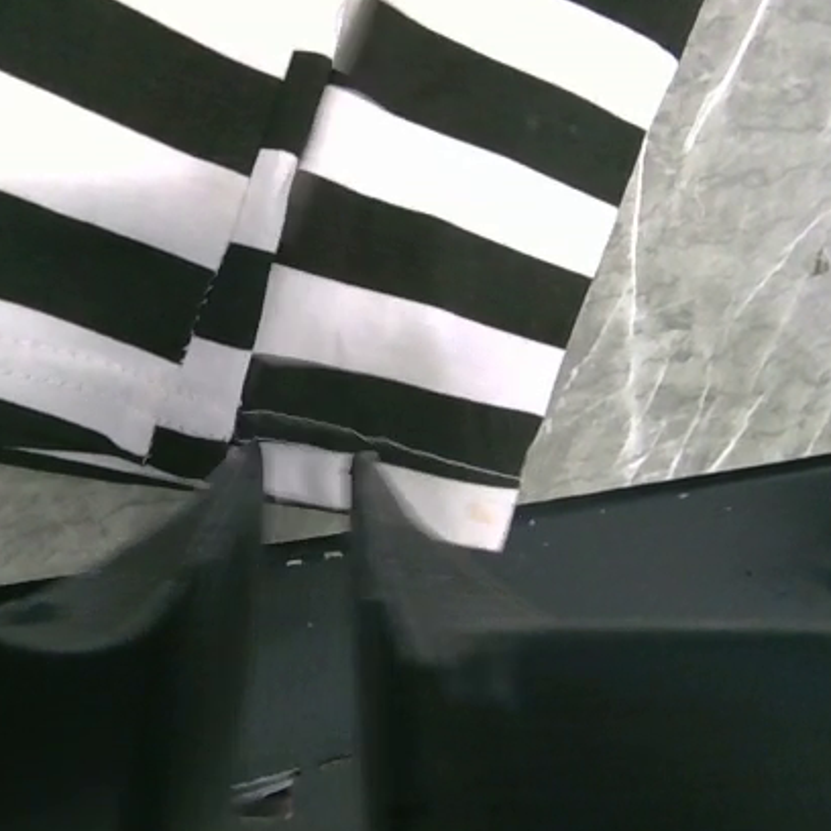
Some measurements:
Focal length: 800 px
Identify whether the striped fabric near 51,196 is left or right of the gripper in the image.
1: right
2: left
Answer: 2
